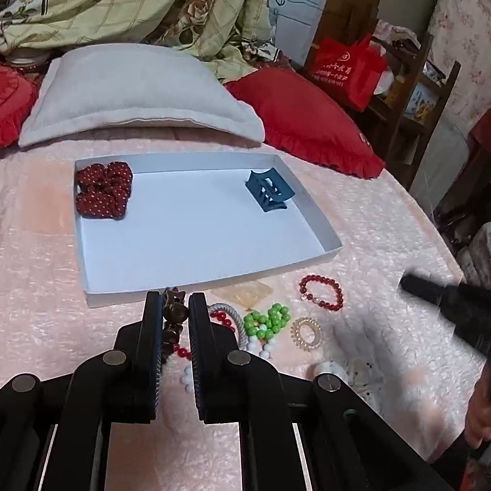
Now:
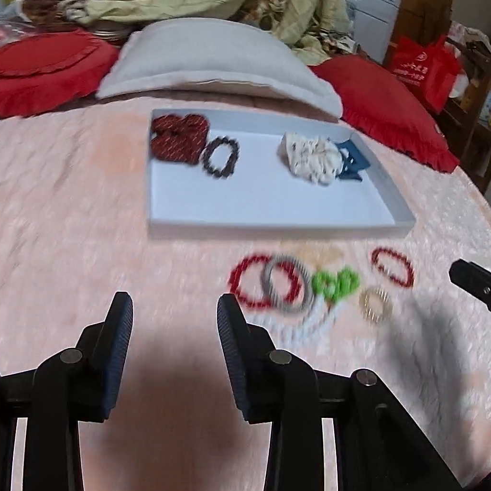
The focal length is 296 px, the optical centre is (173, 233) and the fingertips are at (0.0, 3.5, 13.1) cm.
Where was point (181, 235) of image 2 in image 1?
[117, 300]
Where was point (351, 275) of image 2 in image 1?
[281, 309]
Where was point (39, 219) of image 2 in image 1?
out of view
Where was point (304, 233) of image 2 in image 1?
[233, 279]
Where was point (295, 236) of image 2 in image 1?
[224, 282]
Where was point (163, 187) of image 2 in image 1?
[93, 246]
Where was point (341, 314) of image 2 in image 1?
[275, 349]
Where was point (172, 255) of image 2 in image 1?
[112, 320]
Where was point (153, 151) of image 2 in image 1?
[79, 209]
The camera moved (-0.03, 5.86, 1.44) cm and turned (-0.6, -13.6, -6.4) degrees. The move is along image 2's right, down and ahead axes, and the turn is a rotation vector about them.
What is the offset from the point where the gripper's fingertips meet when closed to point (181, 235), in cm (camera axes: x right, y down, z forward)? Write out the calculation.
In image 1: (117, 300)
Lens distortion: small
Without the rotation = (117, 300) rotated by (0.6, 13.6, 6.4) degrees = (181, 293)
Parallax in y = 293 - 235 = 58 px
Pixels from centre = 293 - 233 = 60 px
Depth = (focal length * move down - pixels from centre * move ahead) / parallax = (296 * 5.86 - 60 * 1.44) / 58 = (1734.56 - 86.4) / 58 = 1648.16 / 58 = 28.4 cm
Right of the camera = (x - centre x) * depth / focal length = (181 - 173) * 28.4 / 296 = 0.8 cm
Down from the camera = (y - centre y) * depth / focal length = (235 - 233) * 28.4 / 296 = 0.2 cm
From the fingertips = (right, down, depth) - fingertips = (0.8, 0.2, 28.4) - (0.0, 3.5, 13.1) = (0.8, -3.3, 15.3) cm
Between the fingers? no
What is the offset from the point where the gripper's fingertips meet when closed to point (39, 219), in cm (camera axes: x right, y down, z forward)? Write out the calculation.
In image 1: out of view, so can't triangulate
Depth ≈ 29.2 cm
Right of the camera ≈ -14.2 cm
Down from the camera ≈ -1.4 cm
From the fingertips = (right, down, depth) - fingertips = (-14.2, -1.4, 29.2) - (0.0, 3.5, 13.1) = (-14.2, -4.9, 16.1) cm
Between the fingers? no
